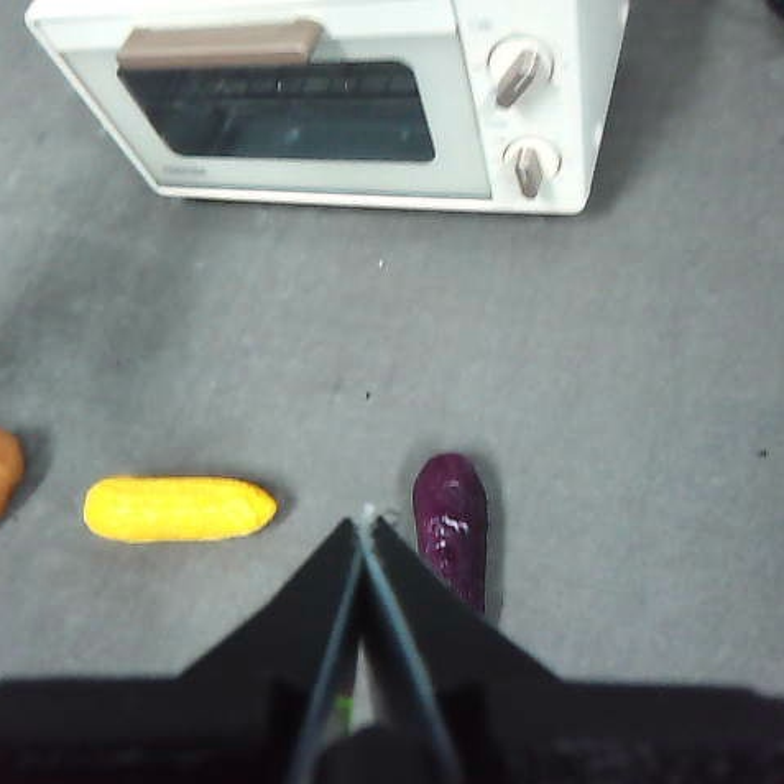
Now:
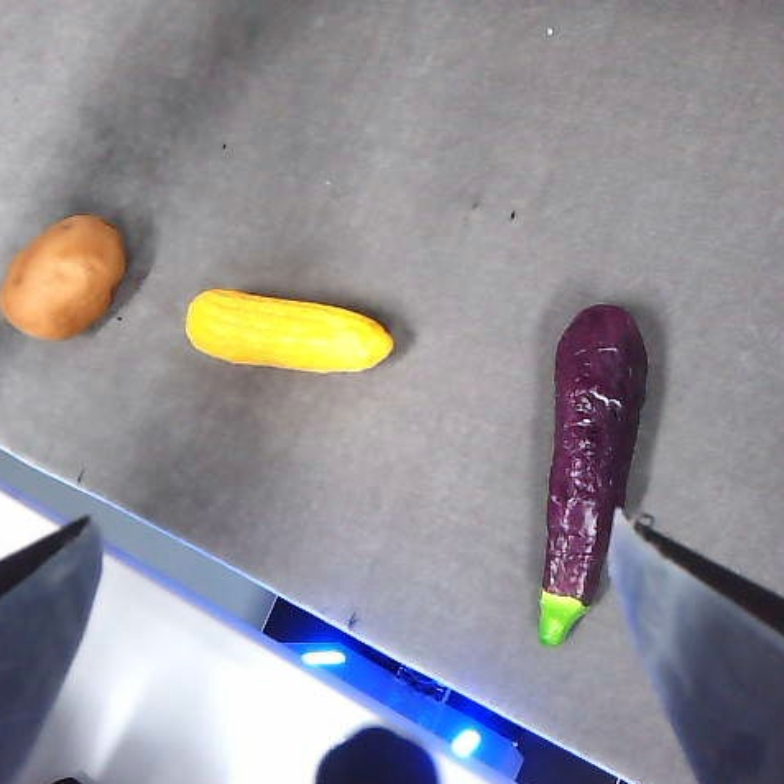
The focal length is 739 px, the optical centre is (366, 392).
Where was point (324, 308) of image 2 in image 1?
[214, 480]
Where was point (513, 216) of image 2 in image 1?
[368, 396]
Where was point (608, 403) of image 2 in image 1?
[458, 527]
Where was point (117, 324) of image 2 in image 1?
[13, 525]
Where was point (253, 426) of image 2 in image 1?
[150, 602]
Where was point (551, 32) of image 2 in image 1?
[382, 264]
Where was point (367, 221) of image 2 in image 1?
[248, 410]
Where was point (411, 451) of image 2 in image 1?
hidden
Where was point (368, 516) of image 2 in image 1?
hidden
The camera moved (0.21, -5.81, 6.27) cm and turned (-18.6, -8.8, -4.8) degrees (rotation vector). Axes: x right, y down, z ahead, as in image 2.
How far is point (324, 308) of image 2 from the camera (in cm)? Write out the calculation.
Match in image 1: (214, 480)
Lens distortion: small
Corrected for the turn = (214, 480) rotated by (18.6, 8.8, 4.8) degrees = (332, 230)
Disparity in y = 230 − 308 = -78 px
Pixels from centre = 230 − 392 = -162 px
Depth = (focal length × move down − pixels from centre × move ahead) ÷ disparity = (739 × (-5.81) − (-162) × 6.27) ÷ (-78) = (-4293.59 − (-1015.74)) ÷ (-78) = -3277.85 ÷ (-78) = 42.0 cm
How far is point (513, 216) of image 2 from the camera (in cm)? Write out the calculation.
Match in image 1: (368, 396)
Lens distortion: small
Corrected for the turn = (368, 396) rotated by (18.6, 8.8, 4.8) degrees = (497, 151)
Disparity in y = 151 − 216 = -65 px
Pixels from centre = 151 − 392 = -241 px
Depth = (focal length × move down − pixels from centre × move ahead) ÷ disparity = (739 × (-5.81) − (-241) × 6.27) ÷ (-65) = (-4293.59 − (-1511.07)) ÷ (-65) = -2782.52 ÷ (-65) = 42.8 cm
